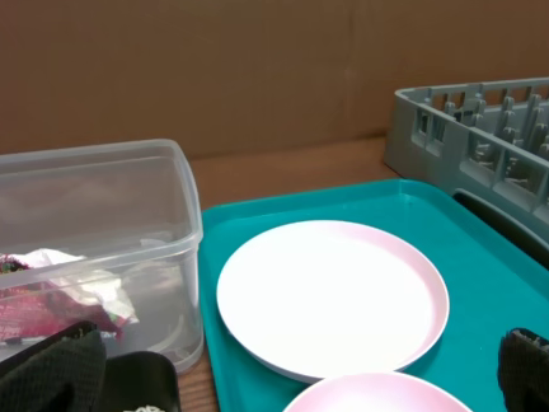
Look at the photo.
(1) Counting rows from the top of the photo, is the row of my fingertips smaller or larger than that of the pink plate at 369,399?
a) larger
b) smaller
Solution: b
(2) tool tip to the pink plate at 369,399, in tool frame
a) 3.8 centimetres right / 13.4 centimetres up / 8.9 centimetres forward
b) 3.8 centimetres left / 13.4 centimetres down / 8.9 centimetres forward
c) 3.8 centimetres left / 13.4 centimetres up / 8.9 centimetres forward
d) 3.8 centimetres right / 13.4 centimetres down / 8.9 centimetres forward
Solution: d
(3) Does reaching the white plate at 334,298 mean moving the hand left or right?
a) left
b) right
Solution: b
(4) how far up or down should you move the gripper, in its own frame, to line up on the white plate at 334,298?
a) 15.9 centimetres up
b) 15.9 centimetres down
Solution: b
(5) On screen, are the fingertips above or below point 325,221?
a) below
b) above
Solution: a
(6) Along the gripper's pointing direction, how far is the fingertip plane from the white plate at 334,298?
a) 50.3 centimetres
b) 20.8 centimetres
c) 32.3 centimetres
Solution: b
